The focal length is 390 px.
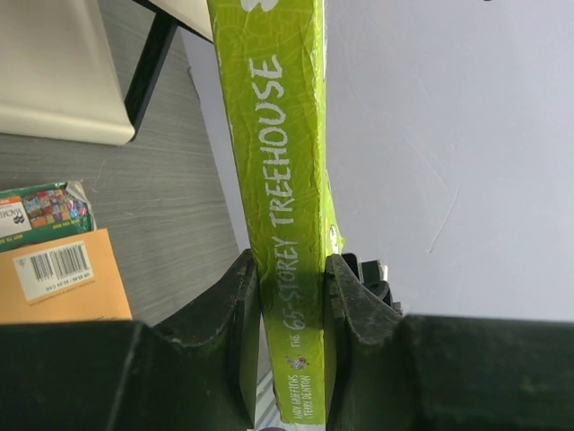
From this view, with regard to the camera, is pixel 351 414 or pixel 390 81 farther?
pixel 390 81

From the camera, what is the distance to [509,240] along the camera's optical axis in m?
0.556

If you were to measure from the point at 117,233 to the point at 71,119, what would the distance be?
0.408ft

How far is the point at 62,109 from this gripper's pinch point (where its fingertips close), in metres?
0.326

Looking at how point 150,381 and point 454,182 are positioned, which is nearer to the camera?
point 150,381

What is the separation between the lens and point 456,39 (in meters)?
0.554

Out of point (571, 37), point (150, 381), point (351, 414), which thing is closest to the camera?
point (150, 381)

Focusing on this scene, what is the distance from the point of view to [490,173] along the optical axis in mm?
557

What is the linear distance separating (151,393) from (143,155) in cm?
49.6

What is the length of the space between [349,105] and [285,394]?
520 mm

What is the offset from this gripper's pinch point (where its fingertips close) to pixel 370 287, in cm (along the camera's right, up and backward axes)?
(6.7, -4.0, -16.2)

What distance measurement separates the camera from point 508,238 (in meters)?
0.557

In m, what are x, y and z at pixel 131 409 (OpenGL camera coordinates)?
(-0.016, -0.020, -0.039)

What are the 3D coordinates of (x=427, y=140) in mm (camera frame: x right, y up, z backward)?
(212, 113, -580)

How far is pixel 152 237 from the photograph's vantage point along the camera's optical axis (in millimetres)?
477

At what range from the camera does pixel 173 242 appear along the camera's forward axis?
1.674ft

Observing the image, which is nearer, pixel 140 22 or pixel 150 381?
pixel 150 381

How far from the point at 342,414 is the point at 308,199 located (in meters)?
0.054

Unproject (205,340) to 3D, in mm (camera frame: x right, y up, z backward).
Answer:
(-14, -22, -67)

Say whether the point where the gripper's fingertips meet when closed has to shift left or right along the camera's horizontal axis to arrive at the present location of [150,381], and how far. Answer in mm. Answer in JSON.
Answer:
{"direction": "left", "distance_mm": 16}

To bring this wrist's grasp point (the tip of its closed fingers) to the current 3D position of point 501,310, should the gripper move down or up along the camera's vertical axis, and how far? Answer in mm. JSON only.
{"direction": "down", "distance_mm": 123}

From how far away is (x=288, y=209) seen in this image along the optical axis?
110mm

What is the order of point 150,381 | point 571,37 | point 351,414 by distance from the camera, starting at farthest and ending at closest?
point 571,37 > point 351,414 > point 150,381

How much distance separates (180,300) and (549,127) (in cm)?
55.1

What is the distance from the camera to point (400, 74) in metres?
0.583

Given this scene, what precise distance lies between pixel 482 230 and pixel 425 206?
88 mm

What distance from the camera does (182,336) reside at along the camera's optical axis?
0.236ft
